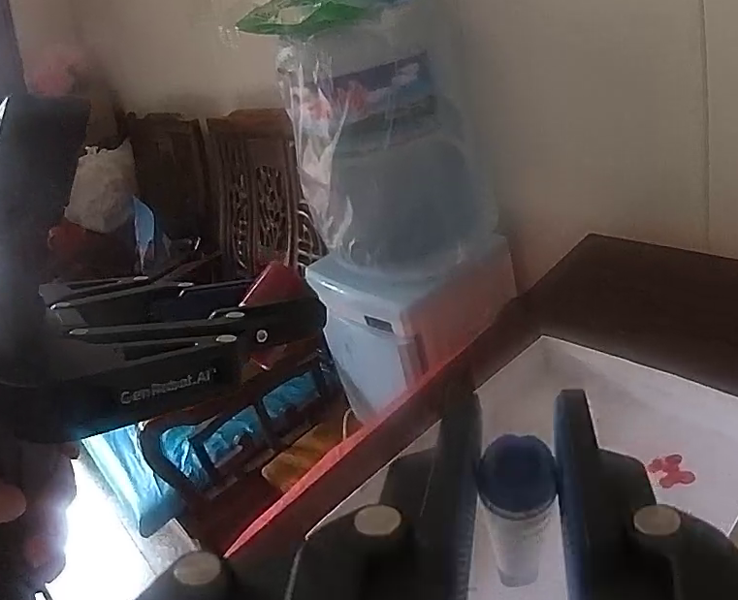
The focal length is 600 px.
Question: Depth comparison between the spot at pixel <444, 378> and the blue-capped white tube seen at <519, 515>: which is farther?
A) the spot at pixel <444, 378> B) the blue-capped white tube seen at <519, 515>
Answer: A

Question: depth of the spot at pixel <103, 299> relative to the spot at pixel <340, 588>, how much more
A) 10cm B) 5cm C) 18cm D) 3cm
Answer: C

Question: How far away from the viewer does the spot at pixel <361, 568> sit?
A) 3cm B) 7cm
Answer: B

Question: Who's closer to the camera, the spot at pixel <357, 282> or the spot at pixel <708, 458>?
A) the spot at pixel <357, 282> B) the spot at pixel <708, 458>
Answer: B

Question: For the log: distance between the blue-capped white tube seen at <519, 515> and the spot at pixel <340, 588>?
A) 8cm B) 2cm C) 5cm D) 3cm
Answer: C

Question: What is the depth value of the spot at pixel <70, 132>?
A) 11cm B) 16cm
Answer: B

